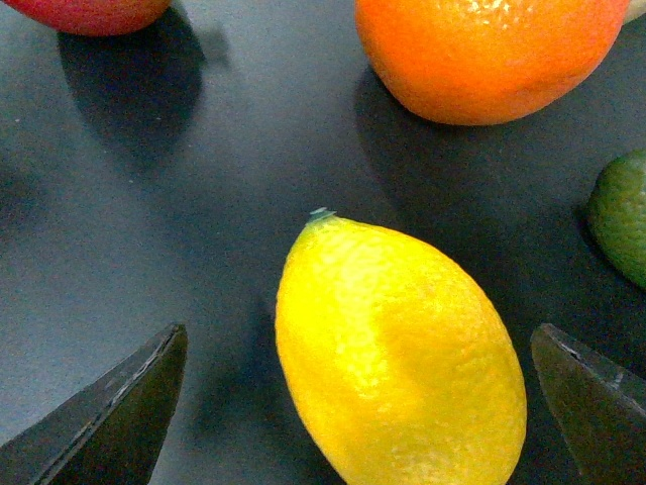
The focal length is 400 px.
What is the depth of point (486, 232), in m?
0.17
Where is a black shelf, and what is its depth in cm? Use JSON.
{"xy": [121, 202], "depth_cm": 15.7}
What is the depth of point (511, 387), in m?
0.10
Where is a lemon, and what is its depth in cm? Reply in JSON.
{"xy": [398, 354], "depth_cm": 8.8}
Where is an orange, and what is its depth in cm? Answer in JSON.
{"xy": [485, 51], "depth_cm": 12.0}
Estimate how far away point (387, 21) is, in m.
0.13
